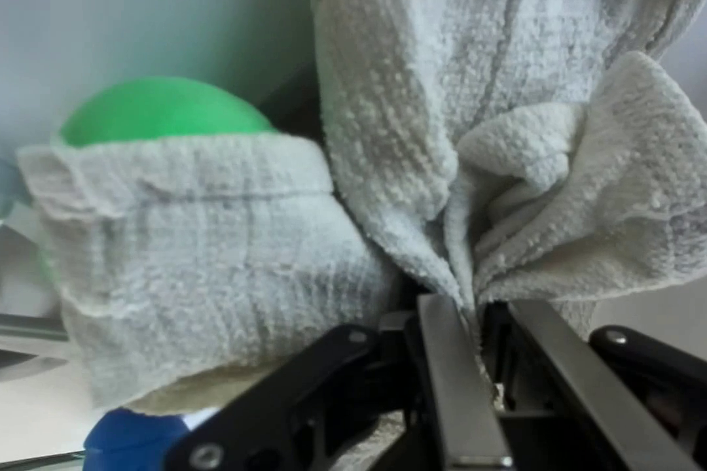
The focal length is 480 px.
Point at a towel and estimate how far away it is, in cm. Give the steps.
Position in the image: (215, 262)
Edge pixels: (60, 294), (347, 215)
Size in pixels = sqrt((347 - 60)^2 + (294 - 215)^2) = 298 px
True size ≈ 6.6 cm
Distance from the camera = focal length * true size / size in pixels = 480 * 6.6 / 298 = 10.6 cm
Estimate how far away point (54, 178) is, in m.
0.100
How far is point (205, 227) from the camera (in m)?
0.108
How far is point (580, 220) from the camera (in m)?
0.126
